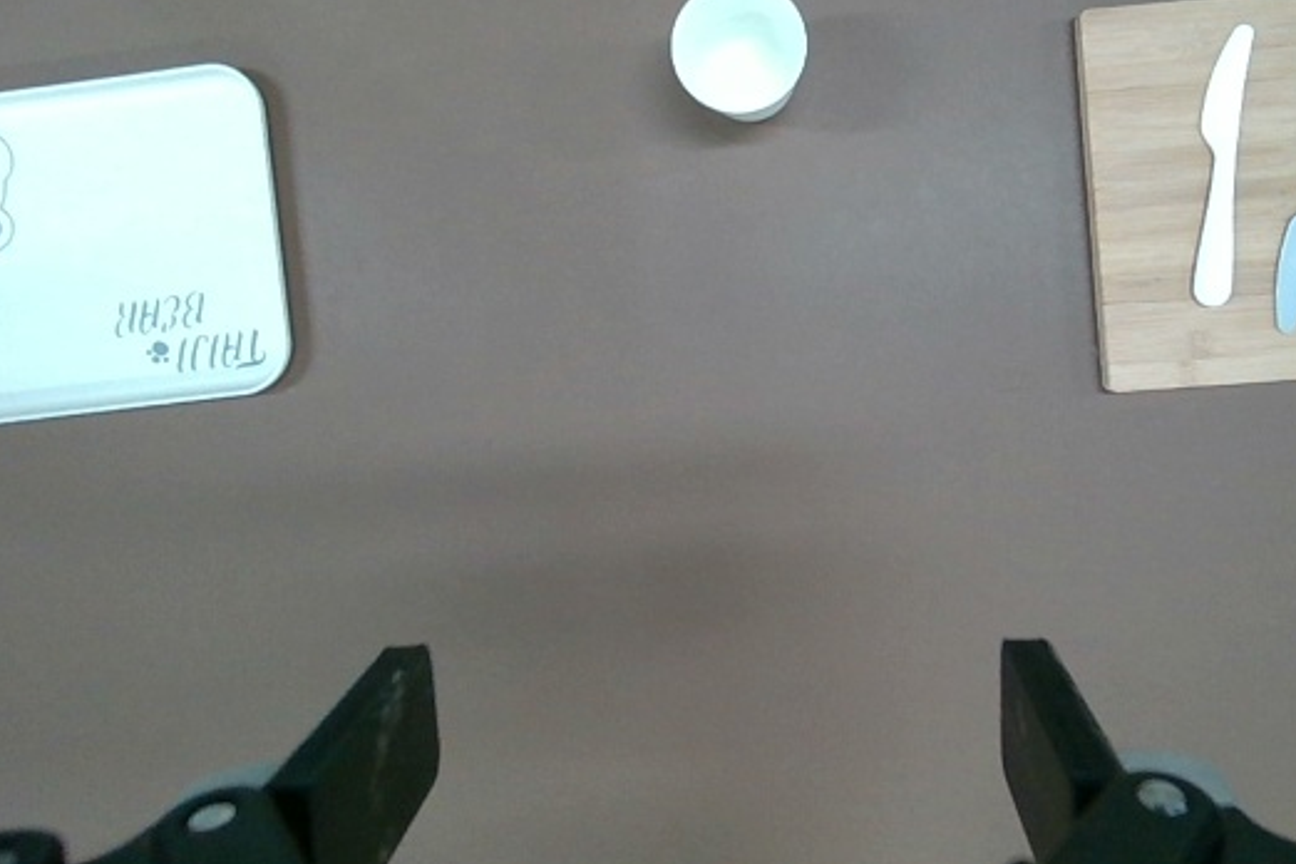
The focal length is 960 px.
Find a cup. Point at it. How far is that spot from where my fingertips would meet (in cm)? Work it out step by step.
Where the fingertips would meet: at (717, 659), depth ≈ 16.4 cm
Cup: at (738, 38), depth ≈ 58.0 cm
Ahead = object depth − fingertip depth = 58.0 − 16.4 = 41.6 cm
Right of the fingertips ≈ -1.5 cm
Down from the fingertips ≈ -22.3 cm
Straight-line distance = √(ahead² + right² + down²) = √(41.6² + (-1.5)² + (-22.3)²) = 47.2 cm
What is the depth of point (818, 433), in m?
0.621
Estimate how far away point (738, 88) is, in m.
0.588
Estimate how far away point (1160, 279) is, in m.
0.593
